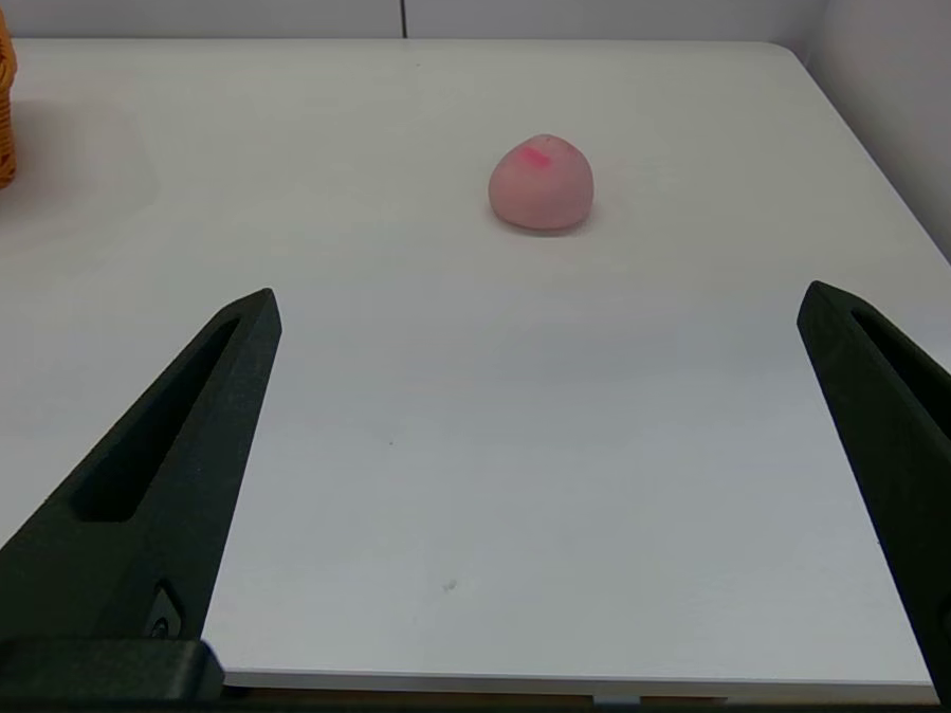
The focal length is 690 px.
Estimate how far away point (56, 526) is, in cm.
7.3
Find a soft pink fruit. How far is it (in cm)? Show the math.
Pixel: (542, 185)
Endpoints: (490, 182), (592, 182)
Size in pixels = 592 - 490 = 102 px
Physical size ~ 6.1 cm
Depth = focal length * physical size / size in pixels = 690 * 6.1 / 102 = 41.3 cm
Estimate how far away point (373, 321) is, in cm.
36.1
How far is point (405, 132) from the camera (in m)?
0.513
